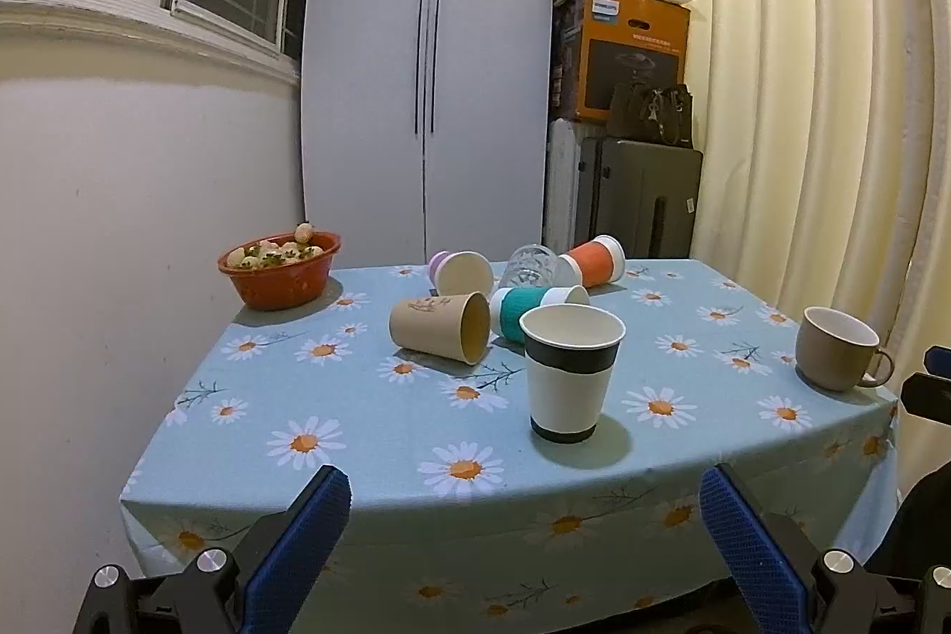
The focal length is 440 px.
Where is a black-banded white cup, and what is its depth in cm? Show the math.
Pixel: (567, 416)
Edge pixels: (569, 303), (585, 439)
Size in pixels = sqrt((585 - 569)^2 + (439 - 303)^2) = 137 px
Physical size ≈ 10.7 cm
Depth = focal length * physical size / size in pixels = 440 * 10.7 / 137 = 34.4 cm
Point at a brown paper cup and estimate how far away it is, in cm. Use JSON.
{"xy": [444, 326], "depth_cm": 40.3}
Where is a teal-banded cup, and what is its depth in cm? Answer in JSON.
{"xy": [511, 304], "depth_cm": 45.2}
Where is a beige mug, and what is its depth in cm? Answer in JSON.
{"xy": [835, 348], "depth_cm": 38.0}
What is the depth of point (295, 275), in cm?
50.4
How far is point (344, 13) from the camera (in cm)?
123.2
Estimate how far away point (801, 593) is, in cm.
5.8
